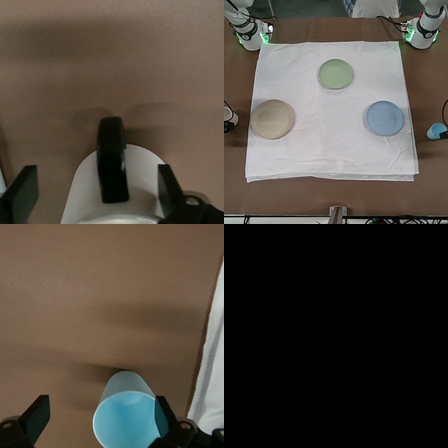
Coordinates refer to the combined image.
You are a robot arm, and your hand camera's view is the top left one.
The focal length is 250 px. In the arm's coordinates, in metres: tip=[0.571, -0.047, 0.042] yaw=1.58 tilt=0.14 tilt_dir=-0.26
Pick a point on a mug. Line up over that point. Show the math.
Mug: pixel (144, 184)
Spot straight below the gripper: (97, 172)
Gap right in the image ≈ 0.031 m
Gap up in the image ≈ -0.001 m
Image right, in the arm's axes = (cos(yaw), sin(yaw)) = (cos(1.58), sin(1.58)) = (-0.009, 1.000)
Image up, in the arm's axes = (-sin(yaw), cos(yaw)) = (-1.000, -0.009)
Move = gap right · image right + gap up · image up = 0.031 · (-0.009, 1.000) + (-0.001) · (-1.000, -0.009) = (0.001, 0.031) m
Target = tip + move = (0.571, -0.047) + (0.001, 0.031) = (0.572, -0.016) m
Distance to move = √(0.001² + 0.031²) = 0.031 m
Lined up before moving (within 0.02 m)? 0.031 ≥ 0.02, so no
